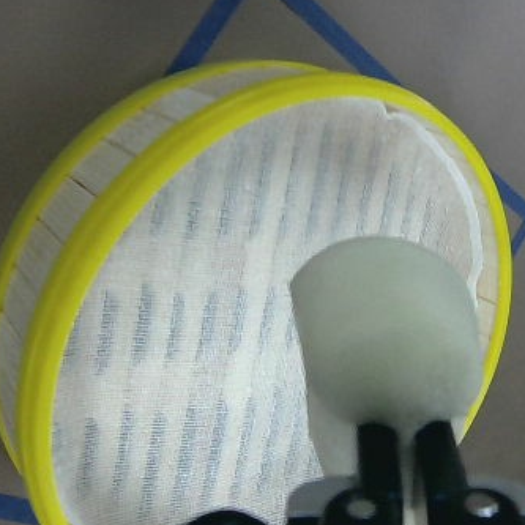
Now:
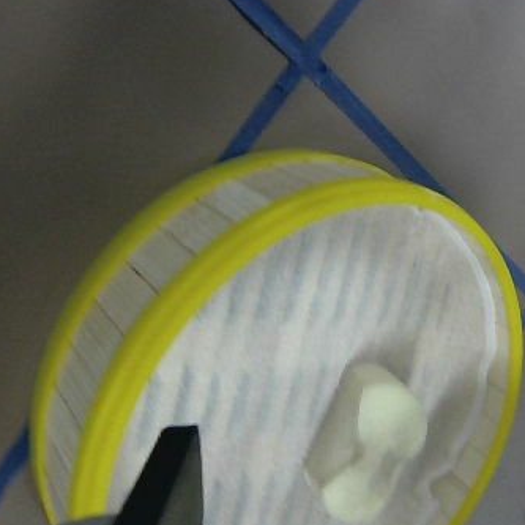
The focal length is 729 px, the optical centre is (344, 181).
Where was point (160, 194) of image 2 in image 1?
[106, 107]
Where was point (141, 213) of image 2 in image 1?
[86, 128]
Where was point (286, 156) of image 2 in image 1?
[240, 63]
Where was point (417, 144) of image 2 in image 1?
[385, 53]
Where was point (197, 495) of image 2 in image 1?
on the gripper
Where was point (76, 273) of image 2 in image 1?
[21, 193]
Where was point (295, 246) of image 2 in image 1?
[254, 155]
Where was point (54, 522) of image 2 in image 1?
[21, 456]
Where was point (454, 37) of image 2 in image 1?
out of view
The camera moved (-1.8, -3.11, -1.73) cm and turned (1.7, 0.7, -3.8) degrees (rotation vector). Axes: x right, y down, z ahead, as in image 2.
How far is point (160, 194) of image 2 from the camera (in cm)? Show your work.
Same point in image 1: (106, 107)
Lens distortion: small
With the camera's turn undone = (106, 107) rotated by (-1.7, -0.7, 3.8) degrees = (102, 113)
Disparity in y = 113 - 194 = -81 px
Pixels from centre = 113 - 181 = -68 px
Depth = (focal length × move down - pixels from centre × move ahead) / disparity = (729 × (-3.11) - (-68) × (-1.73)) / (-81) = (-2267.19 - 117.64) / (-81) = -2384.83 / (-81) = 29.4 cm
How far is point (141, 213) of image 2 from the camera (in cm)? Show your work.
Same point in image 1: (86, 128)
Lens distortion: small
With the camera's turn undone = (86, 128) rotated by (-1.7, -0.7, 3.8) degrees = (80, 132)
Disparity in y = 132 - 213 = -81 px
Pixels from centre = 132 - 181 = -49 px
Depth = (focal length × move down - pixels from centre × move ahead) / disparity = (729 × (-3.11) - (-49) × (-1.73)) / (-81) = (-2267.19 - 84.77) / (-81) = -2351.96 / (-81) = 29.0 cm
